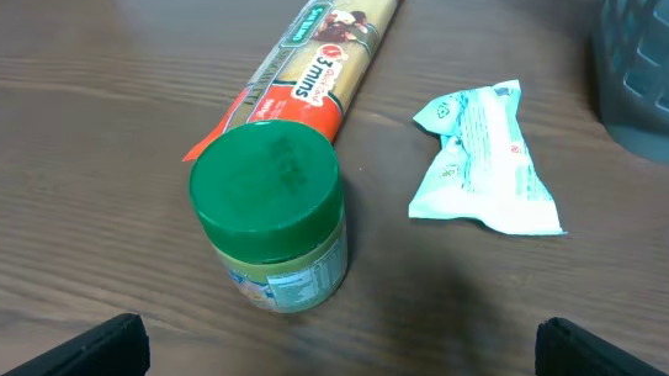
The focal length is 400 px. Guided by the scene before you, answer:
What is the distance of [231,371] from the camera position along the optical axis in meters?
0.199

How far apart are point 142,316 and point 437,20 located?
0.367 m

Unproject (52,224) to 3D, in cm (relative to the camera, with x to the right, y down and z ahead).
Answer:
(-18.9, 2.5, 26.7)

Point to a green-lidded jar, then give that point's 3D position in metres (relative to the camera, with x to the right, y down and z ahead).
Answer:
(270,226), at (-0.025, 0.015, 0.156)

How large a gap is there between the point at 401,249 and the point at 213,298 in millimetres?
112

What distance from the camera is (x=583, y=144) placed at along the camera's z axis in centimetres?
28.3

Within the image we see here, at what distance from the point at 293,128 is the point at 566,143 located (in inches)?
8.23

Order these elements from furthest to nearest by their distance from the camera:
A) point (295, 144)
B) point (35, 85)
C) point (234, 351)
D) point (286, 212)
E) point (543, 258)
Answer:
point (35, 85)
point (543, 258)
point (234, 351)
point (295, 144)
point (286, 212)

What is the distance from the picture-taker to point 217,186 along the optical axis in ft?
0.554

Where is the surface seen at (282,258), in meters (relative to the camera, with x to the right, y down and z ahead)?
(-0.022, 0.030, 0.169)

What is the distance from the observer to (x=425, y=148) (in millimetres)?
290

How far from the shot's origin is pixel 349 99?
0.308 metres

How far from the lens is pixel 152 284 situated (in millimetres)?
234

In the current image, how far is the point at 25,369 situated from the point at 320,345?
15.5cm

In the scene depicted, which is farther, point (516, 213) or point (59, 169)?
point (59, 169)

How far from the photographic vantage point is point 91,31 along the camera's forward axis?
43.5 cm

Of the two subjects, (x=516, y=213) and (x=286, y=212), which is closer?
(x=286, y=212)

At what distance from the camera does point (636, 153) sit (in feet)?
0.898
